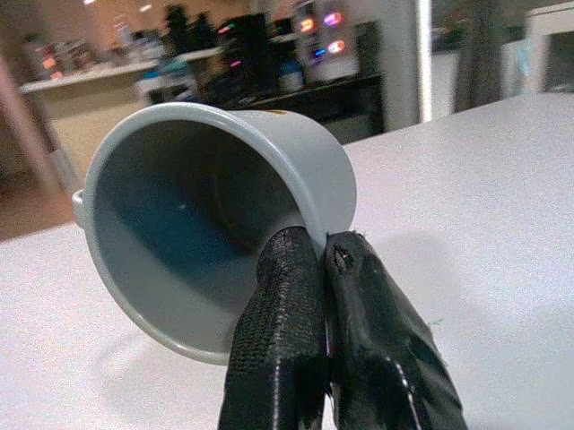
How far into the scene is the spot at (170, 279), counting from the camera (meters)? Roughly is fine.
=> 0.13 m
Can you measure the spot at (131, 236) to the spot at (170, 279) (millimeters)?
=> 22 mm
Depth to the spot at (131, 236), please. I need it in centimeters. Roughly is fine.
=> 12 cm
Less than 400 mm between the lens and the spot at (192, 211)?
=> Yes
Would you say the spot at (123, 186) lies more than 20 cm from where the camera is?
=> No
